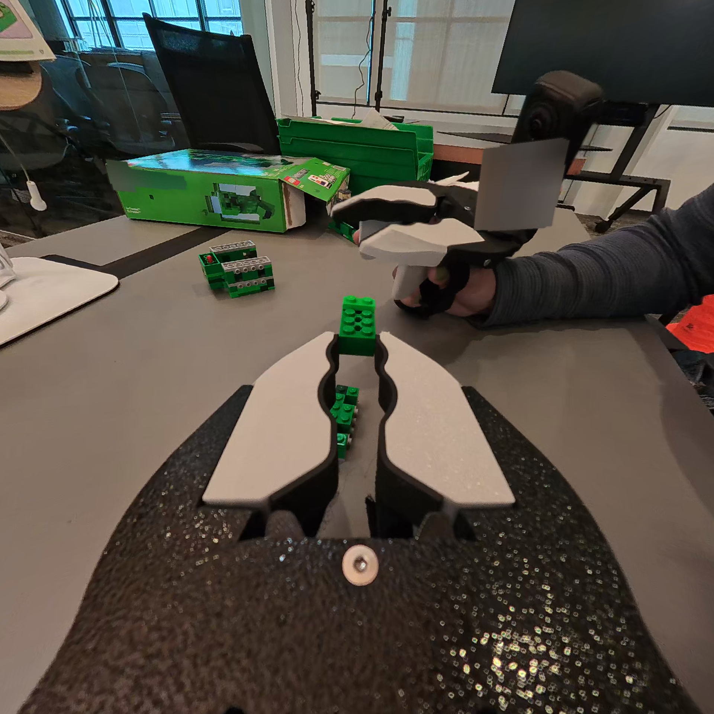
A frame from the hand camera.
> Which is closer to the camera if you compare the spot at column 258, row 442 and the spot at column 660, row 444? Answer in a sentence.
The spot at column 258, row 442 is nearer the lens.
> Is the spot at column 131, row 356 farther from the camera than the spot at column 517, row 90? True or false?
False
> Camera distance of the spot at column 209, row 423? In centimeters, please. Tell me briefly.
Somewhere near 8.1 centimeters.
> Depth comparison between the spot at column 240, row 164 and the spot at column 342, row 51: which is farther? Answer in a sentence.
The more distant is the spot at column 342, row 51.
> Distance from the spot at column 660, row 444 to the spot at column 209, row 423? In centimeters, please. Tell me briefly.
Straight line: 28.1 centimeters.
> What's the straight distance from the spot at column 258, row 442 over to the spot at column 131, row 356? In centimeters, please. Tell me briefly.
Estimated: 23.3 centimeters.
